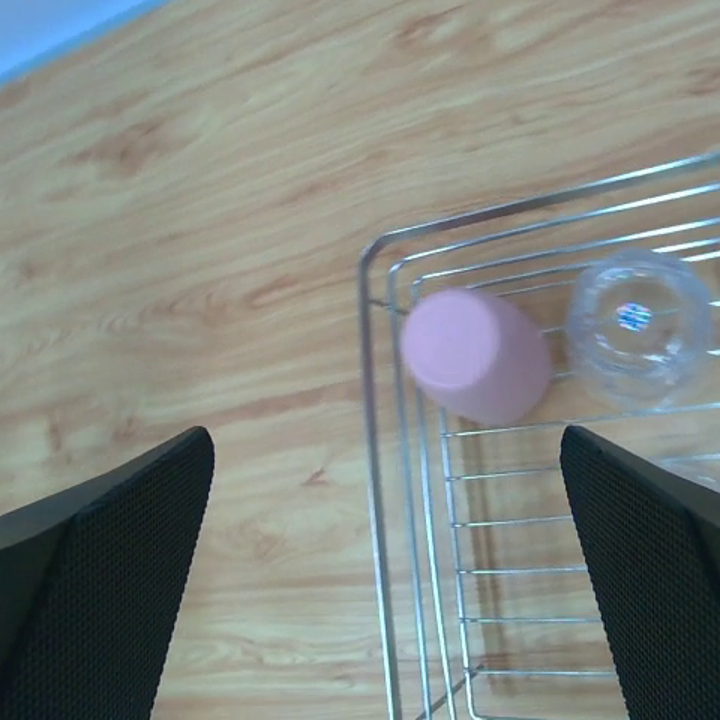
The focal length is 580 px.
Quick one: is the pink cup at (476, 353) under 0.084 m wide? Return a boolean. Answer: True
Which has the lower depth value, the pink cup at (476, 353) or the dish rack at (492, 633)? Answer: The pink cup.
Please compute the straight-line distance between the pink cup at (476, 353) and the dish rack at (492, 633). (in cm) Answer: Approximately 21.6 cm.
